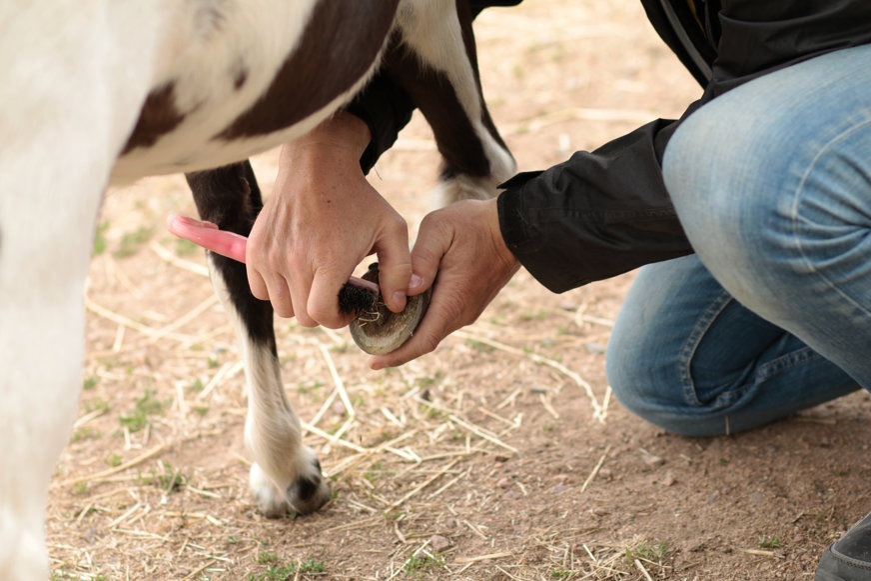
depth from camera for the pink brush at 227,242 approximately 962mm
